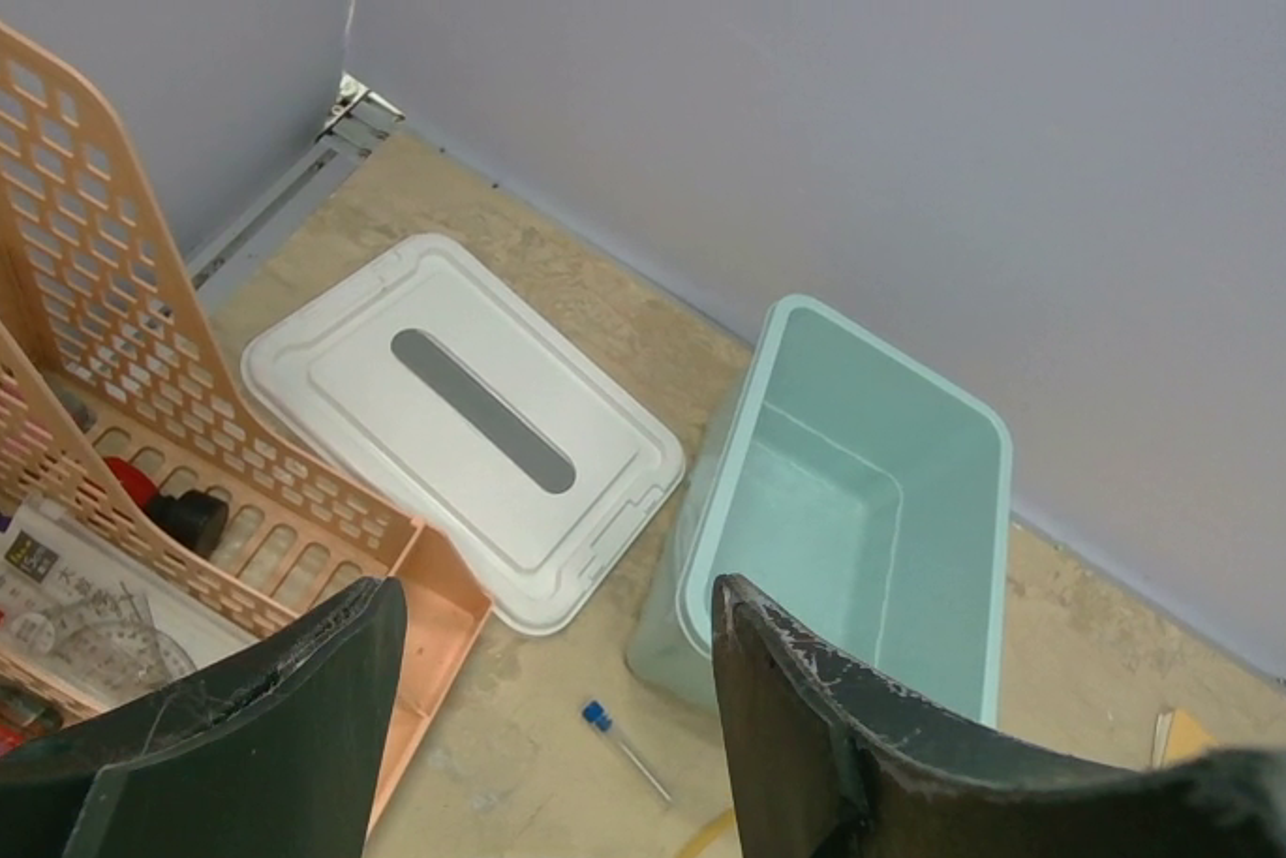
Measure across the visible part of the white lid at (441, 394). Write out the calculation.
Actual size ~ 28.7 cm
Edges: (327, 292), (619, 554)
Size in the image = sqrt((619 - 327)**2 + (554 - 292)**2) = 392 px
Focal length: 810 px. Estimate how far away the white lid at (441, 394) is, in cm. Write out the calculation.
Distance from the camera = focal length * actual size / size in the image = 810 * 28.7 / 392 = 59.3 cm
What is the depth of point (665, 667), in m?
0.520
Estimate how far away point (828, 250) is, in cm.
66.1
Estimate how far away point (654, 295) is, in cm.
73.6
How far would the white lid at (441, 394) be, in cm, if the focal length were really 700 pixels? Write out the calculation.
Distance from the camera = focal length * actual size / size in the image = 700 * 28.7 / 392 = 51.2 cm
